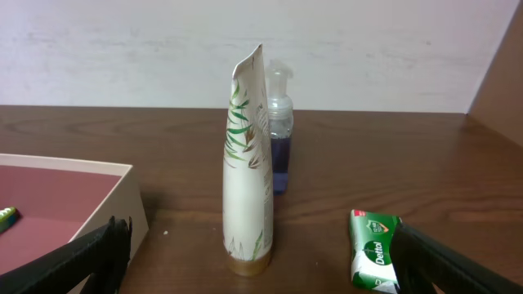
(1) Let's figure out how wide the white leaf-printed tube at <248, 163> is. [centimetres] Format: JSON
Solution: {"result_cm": 3.7}
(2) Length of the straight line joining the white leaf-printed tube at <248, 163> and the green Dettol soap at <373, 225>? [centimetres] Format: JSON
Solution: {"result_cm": 17.8}
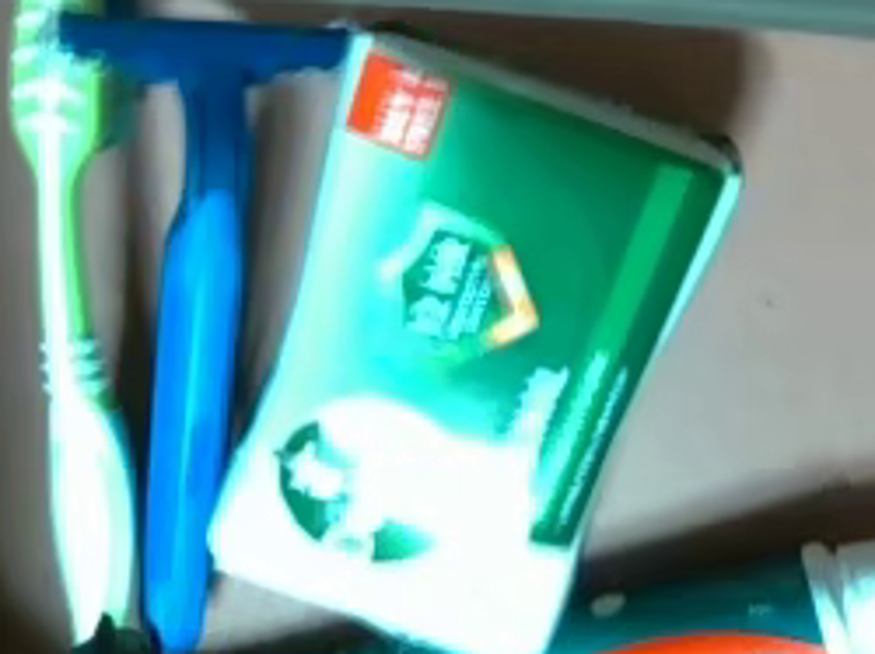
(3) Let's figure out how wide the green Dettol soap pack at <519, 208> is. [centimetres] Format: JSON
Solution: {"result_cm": 4.8}
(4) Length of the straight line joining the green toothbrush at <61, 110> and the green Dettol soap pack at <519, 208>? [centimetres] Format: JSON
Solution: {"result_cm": 6.6}
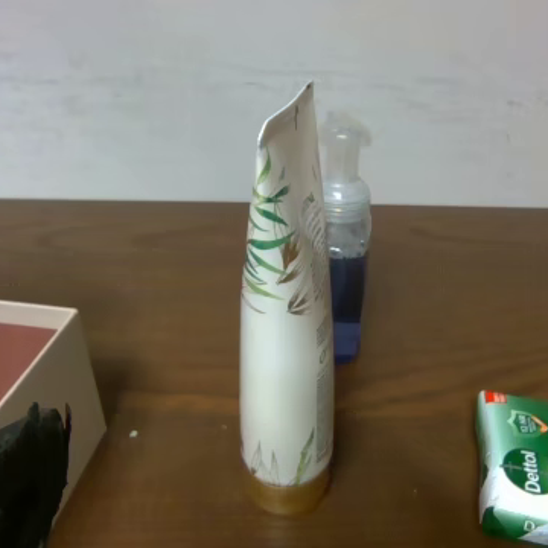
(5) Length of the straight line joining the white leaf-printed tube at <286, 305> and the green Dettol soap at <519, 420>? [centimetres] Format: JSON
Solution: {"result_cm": 17.8}
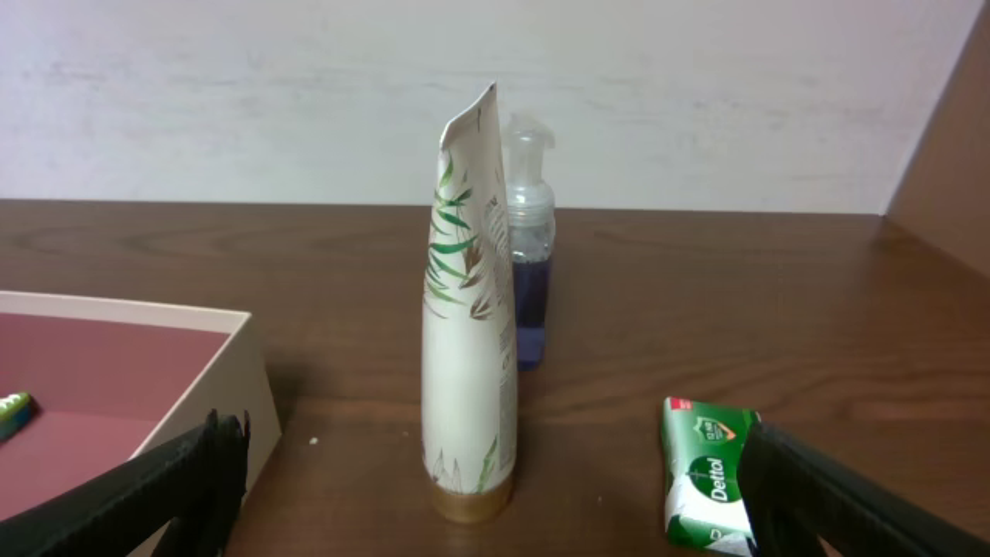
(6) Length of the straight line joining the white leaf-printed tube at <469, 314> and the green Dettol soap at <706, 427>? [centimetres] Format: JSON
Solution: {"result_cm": 17.7}
